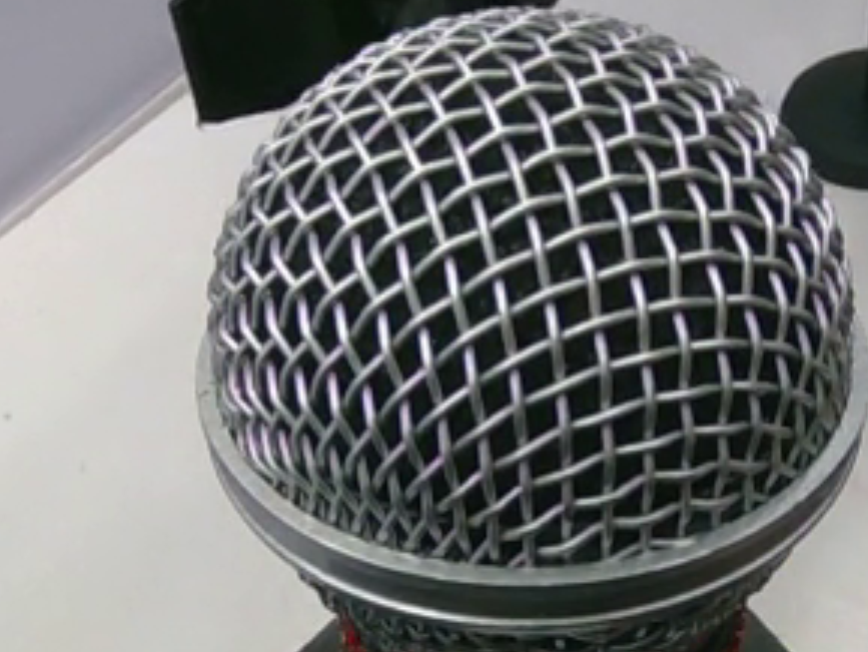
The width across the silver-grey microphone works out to 4.9 centimetres.
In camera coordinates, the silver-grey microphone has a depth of 7.7 centimetres.
